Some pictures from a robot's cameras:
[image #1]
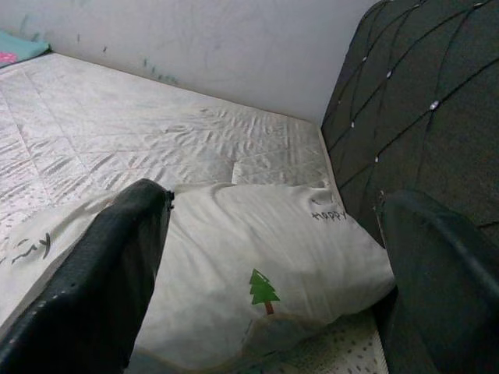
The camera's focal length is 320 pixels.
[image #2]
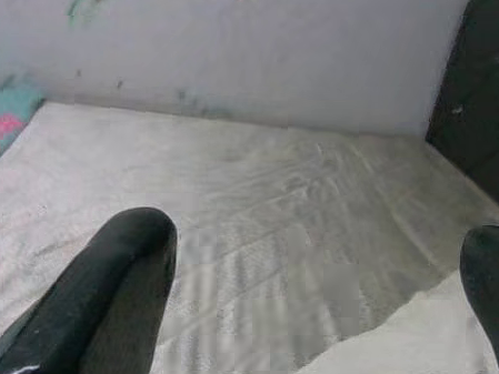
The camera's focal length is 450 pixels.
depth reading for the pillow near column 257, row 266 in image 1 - 41.9 cm
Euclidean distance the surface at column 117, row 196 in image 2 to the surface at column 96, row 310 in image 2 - 90.7 cm
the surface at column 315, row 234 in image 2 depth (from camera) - 90.3 cm
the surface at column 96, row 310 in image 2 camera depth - 6.7 cm
